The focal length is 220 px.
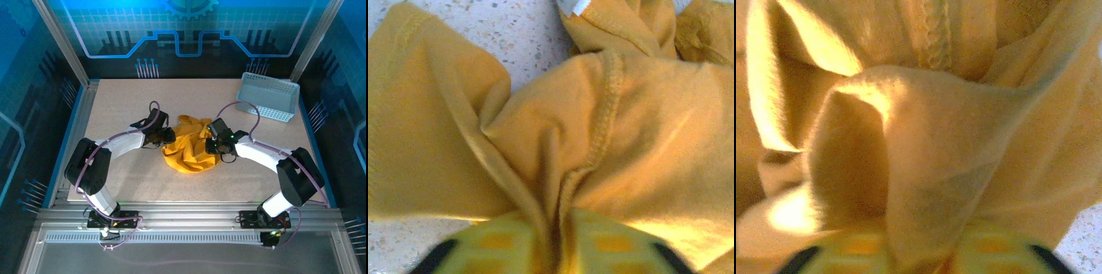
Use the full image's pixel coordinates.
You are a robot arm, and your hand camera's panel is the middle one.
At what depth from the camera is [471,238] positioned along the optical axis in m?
0.064

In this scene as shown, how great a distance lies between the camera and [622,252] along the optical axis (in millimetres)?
59

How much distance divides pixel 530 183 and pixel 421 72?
7.8 centimetres

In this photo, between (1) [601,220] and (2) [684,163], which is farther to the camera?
(2) [684,163]

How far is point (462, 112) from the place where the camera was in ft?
0.348

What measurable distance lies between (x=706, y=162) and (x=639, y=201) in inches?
1.68

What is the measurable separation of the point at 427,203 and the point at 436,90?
56 mm

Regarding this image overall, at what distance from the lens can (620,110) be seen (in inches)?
4.25

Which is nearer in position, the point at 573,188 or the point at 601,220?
the point at 601,220

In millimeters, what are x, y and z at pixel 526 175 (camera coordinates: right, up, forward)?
(-11, -17, 100)

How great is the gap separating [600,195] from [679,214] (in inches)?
1.67

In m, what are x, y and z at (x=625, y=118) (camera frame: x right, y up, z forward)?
(0.036, 0.009, 0.108)

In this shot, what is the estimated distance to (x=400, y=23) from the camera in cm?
11.0

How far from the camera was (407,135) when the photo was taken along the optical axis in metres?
0.109

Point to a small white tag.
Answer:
(573, 5)

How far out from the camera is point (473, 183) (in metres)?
0.106

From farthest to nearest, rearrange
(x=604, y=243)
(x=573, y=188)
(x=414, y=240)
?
(x=414, y=240) → (x=573, y=188) → (x=604, y=243)

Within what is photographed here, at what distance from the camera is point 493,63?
0.125 metres
